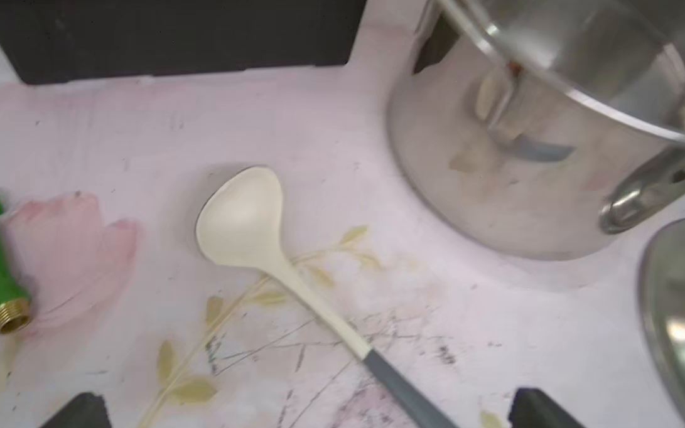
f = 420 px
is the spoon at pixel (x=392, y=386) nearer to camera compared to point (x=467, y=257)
Yep.
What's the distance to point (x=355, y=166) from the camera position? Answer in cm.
40.1
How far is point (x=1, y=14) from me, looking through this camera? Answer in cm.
29.6
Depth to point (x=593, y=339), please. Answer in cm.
37.0
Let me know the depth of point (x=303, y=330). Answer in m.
0.321
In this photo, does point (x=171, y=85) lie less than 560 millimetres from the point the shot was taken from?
Yep.
